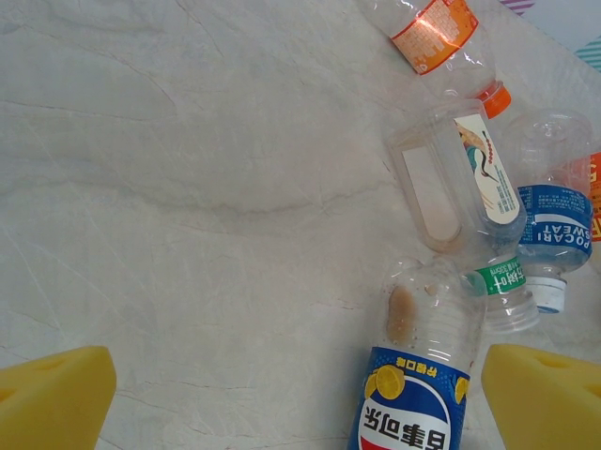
Q: The white-labelled bottle located at 460,178 is on the left or the right of the end effector?
A: right
Q: What about the Pepsi bottle located at 413,394, within 0.07 meters of the jaw tips?
A: no
Q: Is the Pocari bottle located at 552,225 on the gripper's right or left side?
A: right
Q: if the hand moves 0.1 meters straight ahead, does it still fall short of the white-labelled bottle located at 460,178
A: yes
Q: Forward distance along the gripper's pointing direction, fingertips to the Pocari bottle located at 552,225 (m)?
A: approximately 0.170 meters
